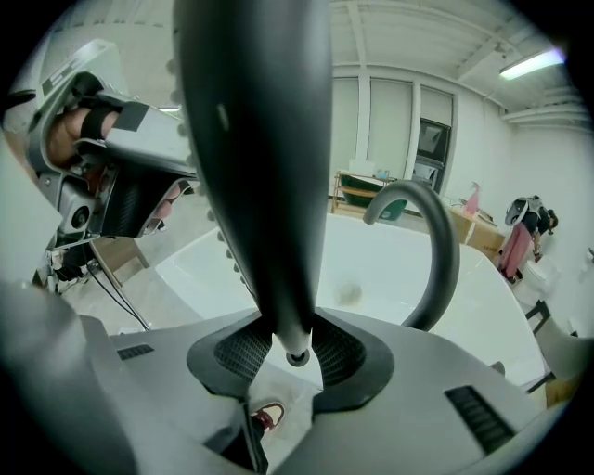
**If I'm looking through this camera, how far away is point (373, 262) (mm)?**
712 mm.

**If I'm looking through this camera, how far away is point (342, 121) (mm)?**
2095 mm.

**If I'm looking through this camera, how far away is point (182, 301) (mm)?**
353 mm.

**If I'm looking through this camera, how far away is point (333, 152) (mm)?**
2461 mm.

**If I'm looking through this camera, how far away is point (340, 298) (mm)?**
744 mm.

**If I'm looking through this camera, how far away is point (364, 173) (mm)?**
1578 mm.

